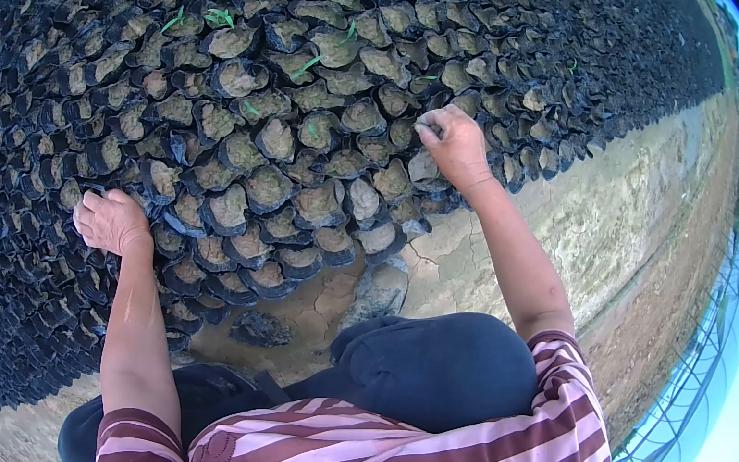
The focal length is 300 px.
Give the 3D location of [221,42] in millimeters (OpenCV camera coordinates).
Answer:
(-205, -273, 318)

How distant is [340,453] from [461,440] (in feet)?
0.25

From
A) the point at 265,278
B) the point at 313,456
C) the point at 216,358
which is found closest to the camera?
the point at 313,456

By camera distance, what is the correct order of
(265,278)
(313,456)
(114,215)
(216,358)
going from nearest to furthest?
1. (313,456)
2. (114,215)
3. (265,278)
4. (216,358)

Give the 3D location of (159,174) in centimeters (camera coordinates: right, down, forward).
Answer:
(-31.0, -9.0, 35.2)

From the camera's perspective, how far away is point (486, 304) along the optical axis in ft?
2.28

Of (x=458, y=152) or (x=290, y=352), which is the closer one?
(x=458, y=152)

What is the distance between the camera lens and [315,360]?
0.59 metres

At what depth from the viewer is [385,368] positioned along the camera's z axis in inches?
8.81

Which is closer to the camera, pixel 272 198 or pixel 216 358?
pixel 272 198

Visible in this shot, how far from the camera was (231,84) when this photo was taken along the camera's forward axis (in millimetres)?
351

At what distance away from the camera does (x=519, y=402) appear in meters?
0.16

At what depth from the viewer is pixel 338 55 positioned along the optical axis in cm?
38.0

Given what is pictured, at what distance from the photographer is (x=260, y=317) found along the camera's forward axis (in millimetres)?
507

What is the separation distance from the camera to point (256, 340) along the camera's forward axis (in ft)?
1.75

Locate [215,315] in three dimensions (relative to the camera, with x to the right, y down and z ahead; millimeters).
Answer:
(-263, 142, 441)

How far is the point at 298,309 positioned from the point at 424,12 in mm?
583

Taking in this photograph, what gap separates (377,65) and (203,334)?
581 mm

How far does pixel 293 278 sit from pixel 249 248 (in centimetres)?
8.4

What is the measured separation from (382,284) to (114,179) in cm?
49.2

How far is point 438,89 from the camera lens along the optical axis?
16.39 inches

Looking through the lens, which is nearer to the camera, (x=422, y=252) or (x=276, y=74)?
(x=276, y=74)

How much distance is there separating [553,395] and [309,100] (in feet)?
1.45
